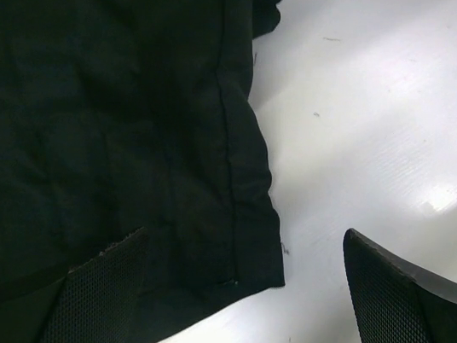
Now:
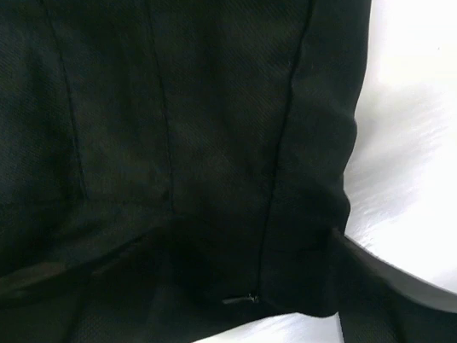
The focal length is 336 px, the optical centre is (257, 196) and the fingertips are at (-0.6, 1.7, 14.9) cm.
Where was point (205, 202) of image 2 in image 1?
[197, 230]
